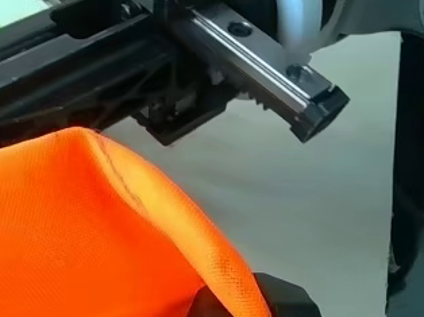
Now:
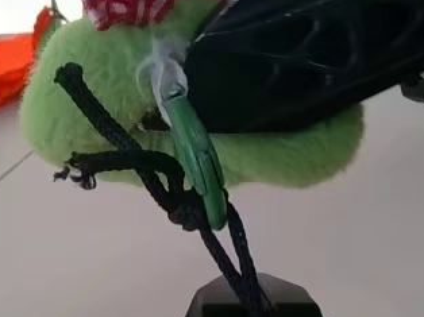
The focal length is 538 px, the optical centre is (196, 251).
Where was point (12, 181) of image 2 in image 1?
out of view
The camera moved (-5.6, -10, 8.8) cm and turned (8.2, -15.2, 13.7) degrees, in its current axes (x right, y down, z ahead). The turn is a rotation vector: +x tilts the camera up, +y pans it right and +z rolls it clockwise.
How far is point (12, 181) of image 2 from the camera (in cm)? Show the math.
In image 1: out of view, so can't triangulate
Depth by eye ≈ 35.6 cm
